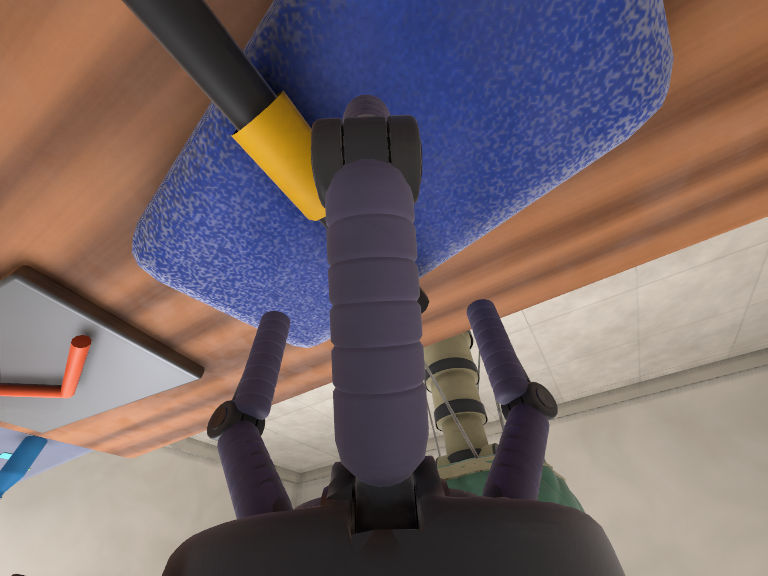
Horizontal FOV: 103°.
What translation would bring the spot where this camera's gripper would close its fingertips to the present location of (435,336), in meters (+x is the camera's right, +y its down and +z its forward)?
(0.054, 0.057, 0.170)

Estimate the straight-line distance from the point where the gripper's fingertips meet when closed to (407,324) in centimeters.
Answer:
9.2

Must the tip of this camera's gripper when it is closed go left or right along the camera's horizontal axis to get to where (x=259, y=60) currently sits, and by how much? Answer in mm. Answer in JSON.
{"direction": "left", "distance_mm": 41}

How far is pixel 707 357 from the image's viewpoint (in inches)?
75.92

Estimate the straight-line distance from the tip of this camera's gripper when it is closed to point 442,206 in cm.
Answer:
4.5

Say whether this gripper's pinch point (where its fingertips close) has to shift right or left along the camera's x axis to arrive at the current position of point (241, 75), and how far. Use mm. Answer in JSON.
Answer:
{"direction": "left", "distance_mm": 40}

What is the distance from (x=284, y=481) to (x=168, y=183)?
3.533 meters

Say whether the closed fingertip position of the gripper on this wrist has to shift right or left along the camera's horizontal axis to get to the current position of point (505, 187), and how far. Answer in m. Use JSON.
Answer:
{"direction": "right", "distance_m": 0.059}

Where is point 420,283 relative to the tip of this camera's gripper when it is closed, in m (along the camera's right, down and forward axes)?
(0.033, 0.005, 0.118)

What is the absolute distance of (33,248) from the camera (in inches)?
8.22

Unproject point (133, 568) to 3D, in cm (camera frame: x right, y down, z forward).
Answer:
(-150.1, 168.0, 184.4)

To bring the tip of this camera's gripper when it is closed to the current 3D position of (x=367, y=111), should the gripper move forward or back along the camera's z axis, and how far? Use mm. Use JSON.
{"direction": "back", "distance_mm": 60}

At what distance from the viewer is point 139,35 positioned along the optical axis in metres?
0.136

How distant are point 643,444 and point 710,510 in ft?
1.222

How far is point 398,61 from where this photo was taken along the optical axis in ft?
0.349

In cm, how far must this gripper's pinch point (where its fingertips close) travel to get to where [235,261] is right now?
8.1

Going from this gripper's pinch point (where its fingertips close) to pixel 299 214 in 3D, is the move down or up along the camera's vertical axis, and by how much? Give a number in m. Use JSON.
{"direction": "up", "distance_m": 0.026}

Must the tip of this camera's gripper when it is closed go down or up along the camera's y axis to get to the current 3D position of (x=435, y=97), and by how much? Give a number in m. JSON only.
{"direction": "up", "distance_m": 0.062}

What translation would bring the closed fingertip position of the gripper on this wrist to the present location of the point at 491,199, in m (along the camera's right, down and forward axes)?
(0.054, -0.033, 0.013)

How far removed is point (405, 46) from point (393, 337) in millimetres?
108
